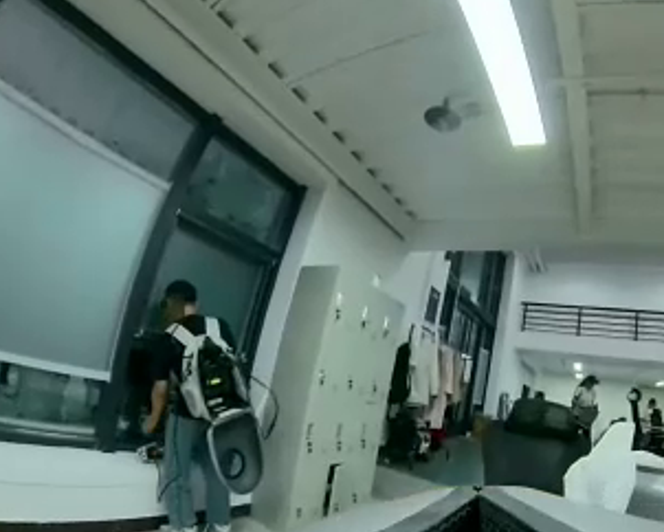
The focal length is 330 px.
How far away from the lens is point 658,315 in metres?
2.769

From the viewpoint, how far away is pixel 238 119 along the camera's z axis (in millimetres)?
2311

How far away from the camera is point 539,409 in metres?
1.134

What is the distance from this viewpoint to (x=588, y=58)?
3.944ft

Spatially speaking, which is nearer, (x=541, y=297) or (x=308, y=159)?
(x=308, y=159)

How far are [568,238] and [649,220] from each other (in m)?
0.708

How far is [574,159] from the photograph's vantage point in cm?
160.8

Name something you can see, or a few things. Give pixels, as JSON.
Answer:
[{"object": "backpack", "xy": [216, 370]}, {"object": "tissue", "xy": [616, 471]}]

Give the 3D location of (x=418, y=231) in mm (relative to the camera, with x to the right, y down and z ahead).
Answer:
(864, -367, 3400)

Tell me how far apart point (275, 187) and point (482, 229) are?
1.824 m

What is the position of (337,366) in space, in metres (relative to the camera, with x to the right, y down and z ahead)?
(0.014, 0.639, 2.155)

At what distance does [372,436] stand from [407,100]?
2.376 metres

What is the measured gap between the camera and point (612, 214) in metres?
2.045

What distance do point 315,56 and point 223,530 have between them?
270.7cm

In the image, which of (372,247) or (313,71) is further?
(372,247)

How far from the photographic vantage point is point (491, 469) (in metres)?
1.101

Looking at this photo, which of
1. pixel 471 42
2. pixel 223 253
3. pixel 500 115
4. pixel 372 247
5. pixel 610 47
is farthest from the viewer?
pixel 372 247

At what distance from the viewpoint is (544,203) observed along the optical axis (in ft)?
7.710
